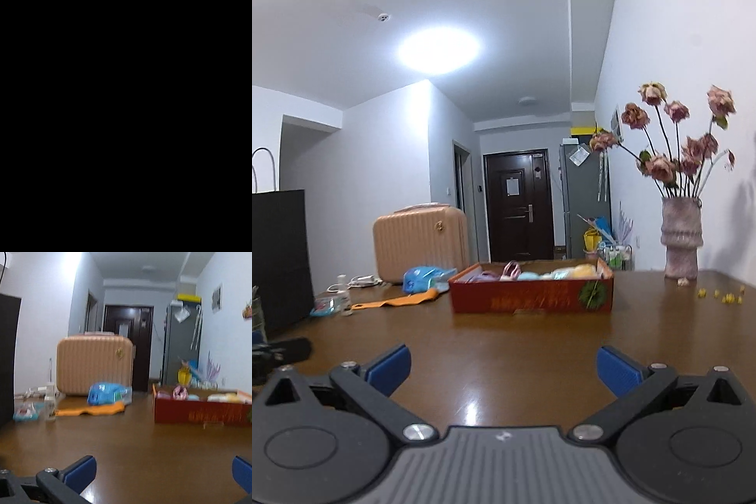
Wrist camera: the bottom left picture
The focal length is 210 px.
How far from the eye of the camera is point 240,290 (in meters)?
1.744

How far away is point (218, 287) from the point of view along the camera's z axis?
2.386 m

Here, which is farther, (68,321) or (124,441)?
(68,321)

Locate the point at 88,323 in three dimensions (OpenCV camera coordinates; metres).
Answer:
(-0.807, -1.125, 4.324)

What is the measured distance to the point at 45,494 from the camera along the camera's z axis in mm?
81

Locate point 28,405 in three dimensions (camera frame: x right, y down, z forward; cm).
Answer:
(-27.9, 6.9, 55.6)

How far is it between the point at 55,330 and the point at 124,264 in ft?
6.749

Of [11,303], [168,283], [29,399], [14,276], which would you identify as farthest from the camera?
[168,283]

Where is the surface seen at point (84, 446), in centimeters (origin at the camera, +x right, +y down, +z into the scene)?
(-8.5, 12.9, 39.5)

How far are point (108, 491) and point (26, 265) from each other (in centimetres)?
380.8

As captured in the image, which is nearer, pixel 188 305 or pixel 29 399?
pixel 29 399

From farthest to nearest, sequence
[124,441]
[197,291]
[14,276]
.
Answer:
[197,291] → [14,276] → [124,441]

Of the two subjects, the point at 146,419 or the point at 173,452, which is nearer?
the point at 173,452

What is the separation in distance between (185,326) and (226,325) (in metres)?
1.205

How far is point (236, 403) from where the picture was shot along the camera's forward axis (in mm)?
516

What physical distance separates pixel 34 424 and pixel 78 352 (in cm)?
38.8

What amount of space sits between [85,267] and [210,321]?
2288 mm

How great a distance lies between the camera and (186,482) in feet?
0.888

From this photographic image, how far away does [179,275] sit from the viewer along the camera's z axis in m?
4.000

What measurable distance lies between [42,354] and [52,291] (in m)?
0.976

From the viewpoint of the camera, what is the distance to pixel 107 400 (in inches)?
28.03

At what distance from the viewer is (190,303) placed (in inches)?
131.30

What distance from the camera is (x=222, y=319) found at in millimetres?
2282
